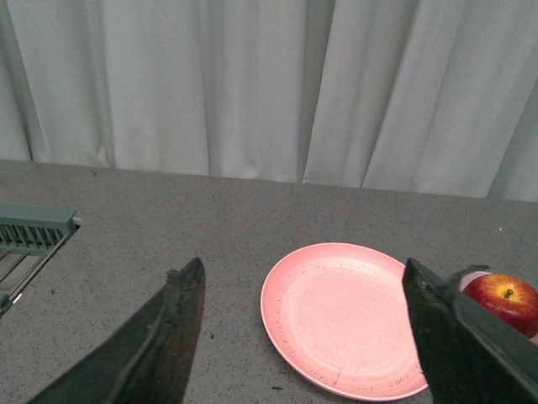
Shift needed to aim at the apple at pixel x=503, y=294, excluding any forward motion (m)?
Right: 0.259m / down: 0.210m

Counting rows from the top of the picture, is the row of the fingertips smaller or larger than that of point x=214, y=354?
Smaller

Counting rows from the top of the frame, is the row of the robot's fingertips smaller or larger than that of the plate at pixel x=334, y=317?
Smaller

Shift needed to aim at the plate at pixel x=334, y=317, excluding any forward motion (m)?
Right: 0.074m / down: 0.264m

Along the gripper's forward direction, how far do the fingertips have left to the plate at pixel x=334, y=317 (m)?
~0.216m

